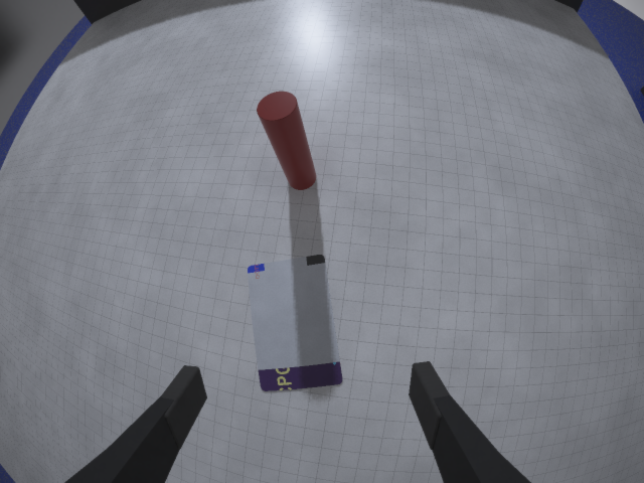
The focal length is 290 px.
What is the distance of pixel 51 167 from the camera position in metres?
0.270

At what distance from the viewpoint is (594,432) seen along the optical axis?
0.418 feet

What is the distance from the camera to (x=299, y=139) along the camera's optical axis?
0.518 feet

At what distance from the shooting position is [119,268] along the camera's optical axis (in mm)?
211

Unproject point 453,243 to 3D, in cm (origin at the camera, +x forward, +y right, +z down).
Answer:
(18.8, 9.0, 0.1)

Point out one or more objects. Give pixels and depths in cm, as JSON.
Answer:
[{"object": "card", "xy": [294, 324], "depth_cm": 18.4}, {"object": "cylinder", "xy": [288, 138], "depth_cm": 15.1}]

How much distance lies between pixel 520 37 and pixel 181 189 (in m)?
0.425

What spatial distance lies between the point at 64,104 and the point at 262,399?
525 millimetres

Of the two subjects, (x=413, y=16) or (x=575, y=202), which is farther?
(x=413, y=16)

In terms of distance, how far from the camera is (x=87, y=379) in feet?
0.608

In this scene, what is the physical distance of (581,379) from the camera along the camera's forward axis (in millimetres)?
145

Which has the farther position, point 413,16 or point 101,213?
point 413,16

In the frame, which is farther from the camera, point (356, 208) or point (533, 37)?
point (533, 37)

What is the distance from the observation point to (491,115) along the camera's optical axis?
215 millimetres

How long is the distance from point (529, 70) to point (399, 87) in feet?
0.548

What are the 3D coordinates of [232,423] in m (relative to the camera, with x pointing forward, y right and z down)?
(0.168, -0.061, 0.124)

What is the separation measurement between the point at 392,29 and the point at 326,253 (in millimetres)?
260

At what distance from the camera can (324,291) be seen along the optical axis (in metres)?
0.188
